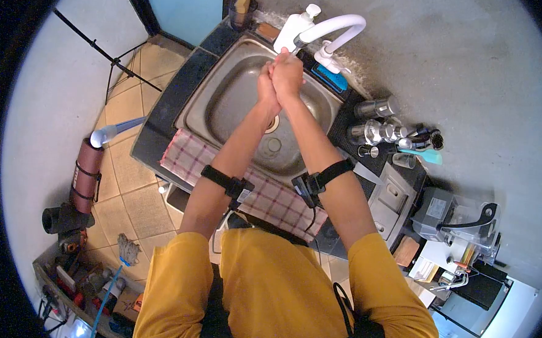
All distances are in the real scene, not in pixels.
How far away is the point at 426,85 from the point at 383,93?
17.4cm

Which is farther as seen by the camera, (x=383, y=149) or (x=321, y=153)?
(x=383, y=149)

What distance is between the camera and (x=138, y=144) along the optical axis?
472 millimetres

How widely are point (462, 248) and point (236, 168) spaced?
1.257 meters

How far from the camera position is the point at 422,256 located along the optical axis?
83.5 centimetres

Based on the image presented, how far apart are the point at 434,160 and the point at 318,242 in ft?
1.840

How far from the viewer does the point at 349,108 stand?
0.635 m

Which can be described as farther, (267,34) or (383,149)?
(383,149)

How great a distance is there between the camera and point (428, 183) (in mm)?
796

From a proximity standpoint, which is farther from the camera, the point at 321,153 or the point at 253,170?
the point at 253,170

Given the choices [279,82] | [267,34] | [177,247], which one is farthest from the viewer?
[267,34]

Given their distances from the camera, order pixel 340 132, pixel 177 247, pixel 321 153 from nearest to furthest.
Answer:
pixel 177 247, pixel 321 153, pixel 340 132

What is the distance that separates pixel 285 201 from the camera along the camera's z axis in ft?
1.971

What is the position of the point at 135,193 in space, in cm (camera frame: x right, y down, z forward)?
(-110.9, 18.6, 123.7)

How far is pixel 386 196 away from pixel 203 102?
852 mm

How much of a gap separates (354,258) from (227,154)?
0.910 feet

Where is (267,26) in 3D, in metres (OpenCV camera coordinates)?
(-0.025, -0.488, 0.513)

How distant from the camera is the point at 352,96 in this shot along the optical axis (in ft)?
2.066

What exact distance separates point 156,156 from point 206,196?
310mm

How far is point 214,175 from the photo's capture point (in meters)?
0.317

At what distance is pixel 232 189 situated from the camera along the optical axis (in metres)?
0.341

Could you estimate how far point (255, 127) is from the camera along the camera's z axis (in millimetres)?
362

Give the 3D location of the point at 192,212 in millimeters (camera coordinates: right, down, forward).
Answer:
(-129, 70, 286)
